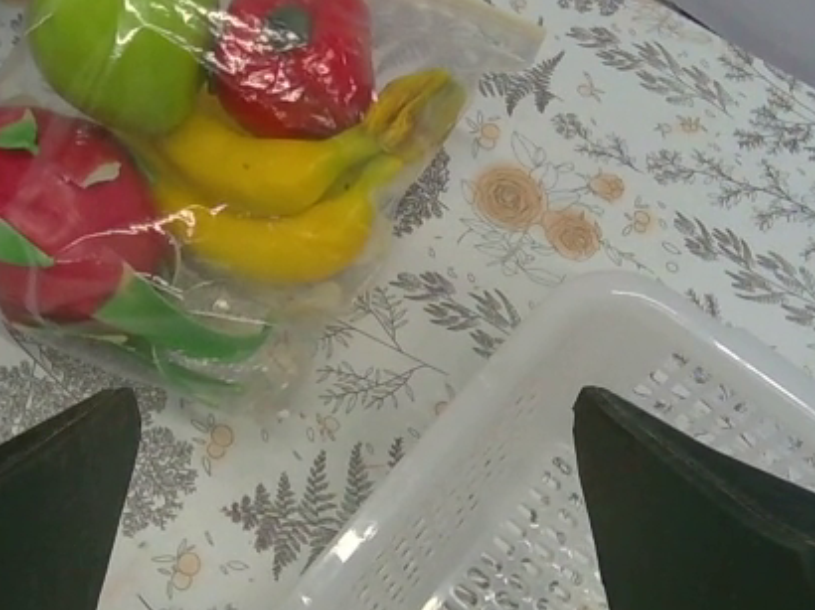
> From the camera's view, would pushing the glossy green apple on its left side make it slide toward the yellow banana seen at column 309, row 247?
Yes.
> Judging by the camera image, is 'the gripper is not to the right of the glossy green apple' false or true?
False.
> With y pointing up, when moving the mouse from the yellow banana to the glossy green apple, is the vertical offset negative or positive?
Positive.
